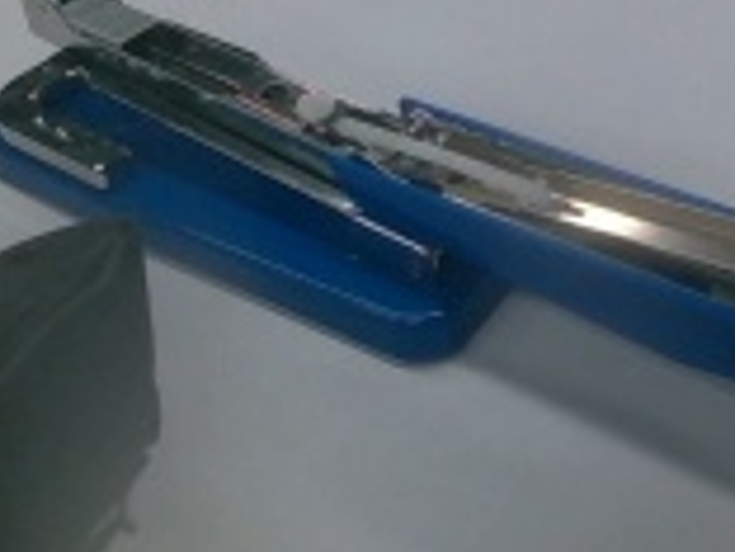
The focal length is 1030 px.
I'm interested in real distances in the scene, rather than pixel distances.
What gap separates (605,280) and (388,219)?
0.155 ft

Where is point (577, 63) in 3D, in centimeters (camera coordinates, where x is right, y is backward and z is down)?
(5.7, -26.7, -5.7)

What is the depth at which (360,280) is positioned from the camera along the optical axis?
203mm

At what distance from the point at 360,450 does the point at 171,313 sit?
5.4 centimetres

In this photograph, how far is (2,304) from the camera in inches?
3.17

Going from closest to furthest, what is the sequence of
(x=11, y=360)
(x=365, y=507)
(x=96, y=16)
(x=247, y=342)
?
1. (x=11, y=360)
2. (x=365, y=507)
3. (x=247, y=342)
4. (x=96, y=16)

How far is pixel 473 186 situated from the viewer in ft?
0.618

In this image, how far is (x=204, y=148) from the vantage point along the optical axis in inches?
8.75

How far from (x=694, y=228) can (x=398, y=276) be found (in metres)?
0.060

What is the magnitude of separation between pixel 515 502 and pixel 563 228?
0.154ft

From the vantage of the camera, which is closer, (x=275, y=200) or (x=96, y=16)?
(x=275, y=200)

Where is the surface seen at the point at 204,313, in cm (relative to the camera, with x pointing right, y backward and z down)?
(-3.2, -21.6, 0.7)

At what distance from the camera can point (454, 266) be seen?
20.0 centimetres

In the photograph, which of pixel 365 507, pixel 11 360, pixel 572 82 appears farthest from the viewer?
pixel 572 82

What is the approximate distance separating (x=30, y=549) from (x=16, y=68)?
0.784 feet

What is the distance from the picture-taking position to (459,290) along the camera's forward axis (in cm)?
19.7

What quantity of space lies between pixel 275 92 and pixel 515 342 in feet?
0.237

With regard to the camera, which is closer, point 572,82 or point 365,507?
point 365,507

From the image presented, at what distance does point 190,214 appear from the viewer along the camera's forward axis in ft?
0.732

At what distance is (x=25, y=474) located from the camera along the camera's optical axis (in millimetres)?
76

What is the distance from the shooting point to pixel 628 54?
0.267 meters

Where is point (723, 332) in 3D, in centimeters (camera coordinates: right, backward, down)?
(5.7, -15.9, 0.9)
